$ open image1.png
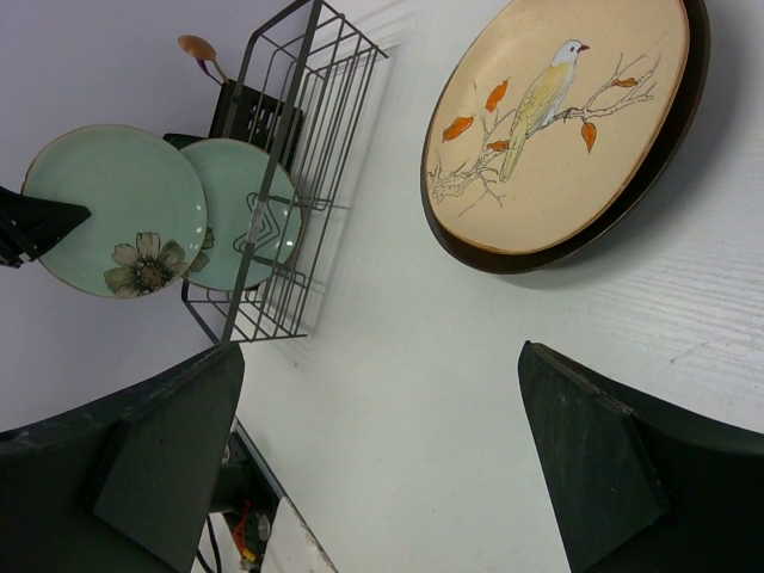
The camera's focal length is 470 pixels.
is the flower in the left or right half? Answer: left
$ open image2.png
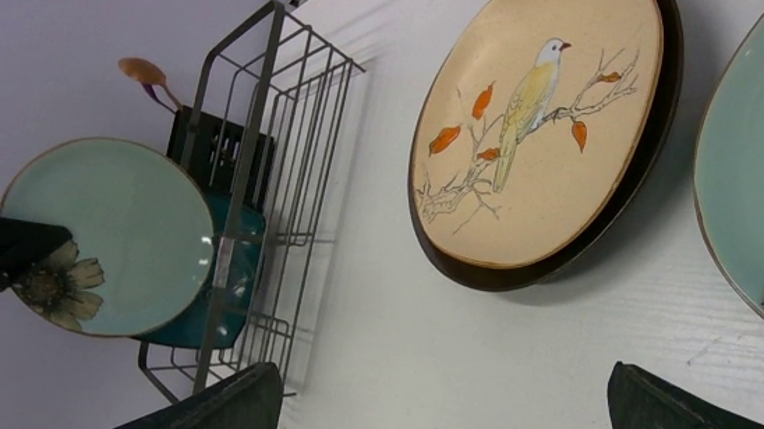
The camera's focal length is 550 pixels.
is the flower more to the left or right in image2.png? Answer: left
